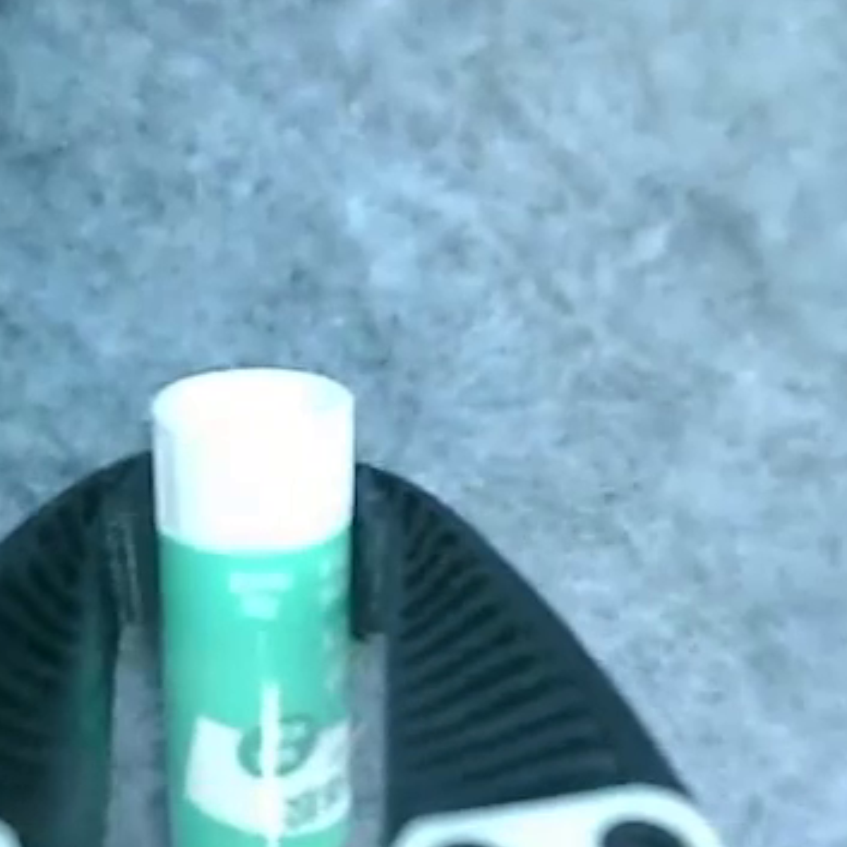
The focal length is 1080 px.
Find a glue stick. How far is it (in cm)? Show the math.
Pixel: (257, 620)
Opposite edges: (161, 615), (349, 615)
Apparent span = 349 − 161 = 188 px
Physical span ≈ 2.0 cm
Distance from the camera = focal length × physical span ÷ apparent span = 1080 × 2.0 ÷ 188 = 11.5 cm
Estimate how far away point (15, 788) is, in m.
0.083
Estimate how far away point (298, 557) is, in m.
0.113
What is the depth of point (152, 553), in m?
0.118
